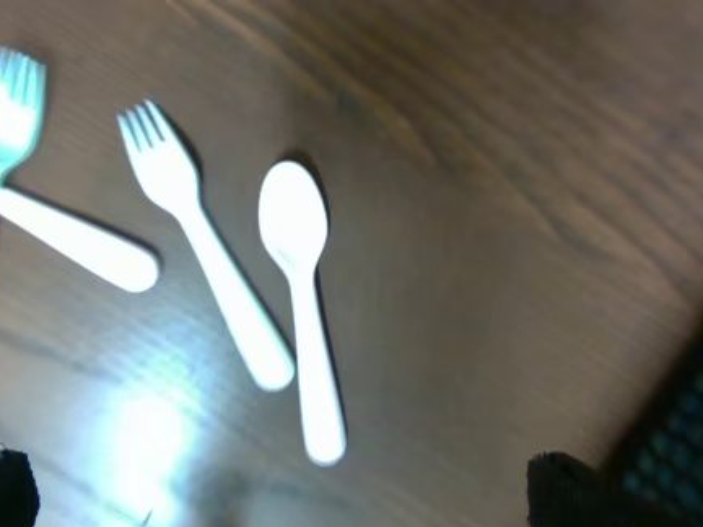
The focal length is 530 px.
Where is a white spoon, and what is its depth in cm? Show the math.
Pixel: (293, 217)
Endpoints: (281, 163), (340, 457)
Size in the image = √((340 - 281)² + (457 - 163)²) = 300 px
Actual size ≈ 16.1 cm
Depth = focal length · actual size / size in the image = 530 · 16.1 / 300 = 28.4 cm
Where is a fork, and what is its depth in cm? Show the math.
Pixel: (160, 160)
Endpoints: (133, 109), (276, 389)
Size in the image = √((276 - 133)² + (389 - 109)²) = 314 px
Actual size ≈ 16.1 cm
Depth = focal length · actual size / size in the image = 530 · 16.1 / 314 = 27.2 cm
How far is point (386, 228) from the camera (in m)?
0.272
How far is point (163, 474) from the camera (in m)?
0.297
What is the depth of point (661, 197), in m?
0.267
